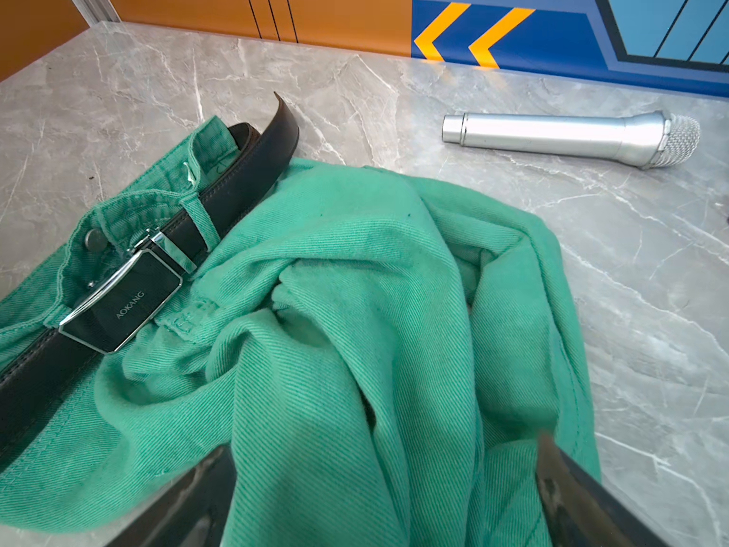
How far must the end effector move forward until its tips are level with the belt near <13, 402> (cm)? Use a full sentence.
Along the tool axis, the belt near <13, 402> sits beyond the tool tip by 7.6 cm.
how to center the jaws on the microphone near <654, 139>? left or right, up or down, how much
Measure in cm. Use a full sentence.
Relative to where the gripper currently aims, the microphone lies 24.7 cm to the right and 6.3 cm up.
lateral offset of the buckle from the gripper fingers (cm)? Use a full sentence.
To line the gripper up with the buckle, it needs to move 17.9 cm to the left.
